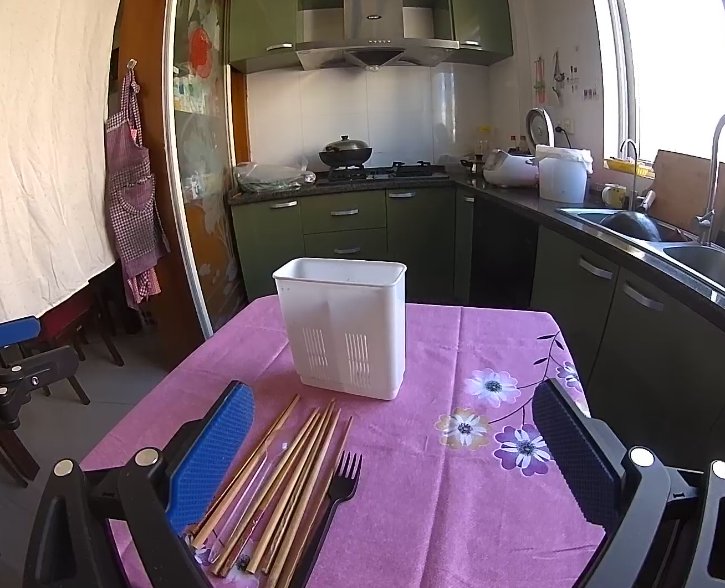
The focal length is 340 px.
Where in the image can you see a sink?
[724,270]

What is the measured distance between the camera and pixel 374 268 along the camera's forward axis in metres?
0.387

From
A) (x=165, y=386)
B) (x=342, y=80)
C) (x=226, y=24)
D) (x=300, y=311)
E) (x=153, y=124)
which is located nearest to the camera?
(x=300, y=311)

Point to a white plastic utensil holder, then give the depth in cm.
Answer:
(345, 328), 36.7 cm

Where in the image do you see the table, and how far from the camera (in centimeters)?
(447, 508), 25.6 centimeters

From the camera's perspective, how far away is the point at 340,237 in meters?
1.894

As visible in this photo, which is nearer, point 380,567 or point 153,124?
point 380,567

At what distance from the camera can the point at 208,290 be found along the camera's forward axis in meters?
1.494

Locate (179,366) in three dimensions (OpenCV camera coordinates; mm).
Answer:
(-297, 116, 489)

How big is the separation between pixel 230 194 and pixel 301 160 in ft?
1.703

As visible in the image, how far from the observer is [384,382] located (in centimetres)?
38.6

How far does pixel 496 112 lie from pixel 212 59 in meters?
1.848

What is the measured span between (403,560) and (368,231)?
1.766 metres

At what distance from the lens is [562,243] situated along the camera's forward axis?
0.859 meters

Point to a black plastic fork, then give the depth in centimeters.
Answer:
(331, 514), 25.8 centimeters

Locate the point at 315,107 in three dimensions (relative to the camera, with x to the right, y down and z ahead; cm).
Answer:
(-33.9, -125.7, 204.9)

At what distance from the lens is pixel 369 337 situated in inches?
14.27

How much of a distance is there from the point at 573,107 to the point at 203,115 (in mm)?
1874

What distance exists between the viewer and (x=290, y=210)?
1806mm

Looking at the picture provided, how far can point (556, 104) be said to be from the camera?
1432 mm

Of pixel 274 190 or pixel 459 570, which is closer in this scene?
pixel 459 570
